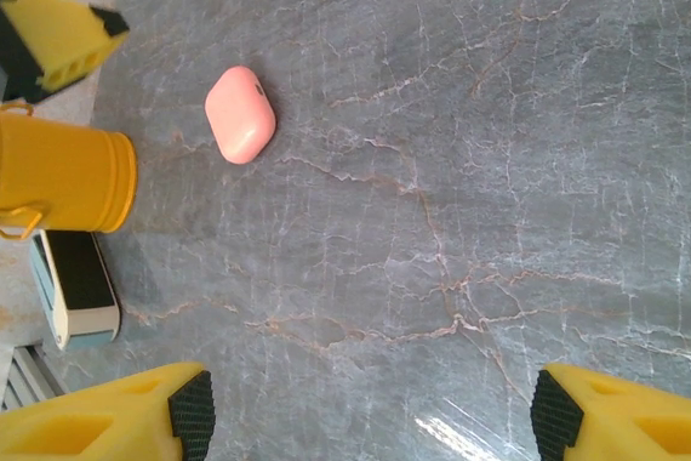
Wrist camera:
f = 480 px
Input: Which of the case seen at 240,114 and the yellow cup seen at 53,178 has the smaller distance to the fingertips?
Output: case
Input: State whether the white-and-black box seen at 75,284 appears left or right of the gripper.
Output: left
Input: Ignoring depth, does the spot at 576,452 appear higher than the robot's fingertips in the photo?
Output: No.
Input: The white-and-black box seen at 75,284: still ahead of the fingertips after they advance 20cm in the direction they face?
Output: Yes.
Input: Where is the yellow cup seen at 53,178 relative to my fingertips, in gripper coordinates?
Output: Left 24.2cm, then down 6.5cm, then forward 26.2cm.
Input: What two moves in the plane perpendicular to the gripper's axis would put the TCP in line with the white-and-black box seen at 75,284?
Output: Left 24.9cm, then down 15.9cm.
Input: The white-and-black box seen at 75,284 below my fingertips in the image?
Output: No.
